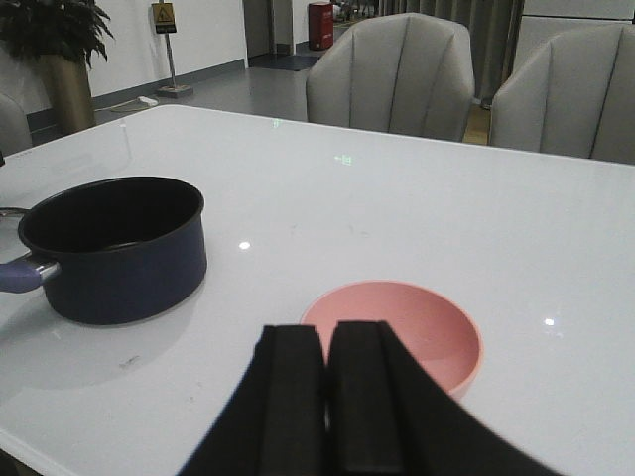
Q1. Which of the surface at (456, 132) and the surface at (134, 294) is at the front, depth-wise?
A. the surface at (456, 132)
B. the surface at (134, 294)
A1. B.

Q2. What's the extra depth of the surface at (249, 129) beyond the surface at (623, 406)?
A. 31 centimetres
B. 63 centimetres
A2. B.

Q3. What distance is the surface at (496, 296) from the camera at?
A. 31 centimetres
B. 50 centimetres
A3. B.

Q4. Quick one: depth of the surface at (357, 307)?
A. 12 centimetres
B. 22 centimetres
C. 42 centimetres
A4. C.

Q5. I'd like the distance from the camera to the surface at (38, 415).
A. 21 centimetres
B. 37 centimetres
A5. B.

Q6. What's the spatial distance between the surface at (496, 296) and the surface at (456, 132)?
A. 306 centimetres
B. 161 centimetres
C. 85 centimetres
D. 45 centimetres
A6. C.

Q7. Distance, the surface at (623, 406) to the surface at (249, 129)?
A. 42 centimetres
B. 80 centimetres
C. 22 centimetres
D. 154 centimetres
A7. B.

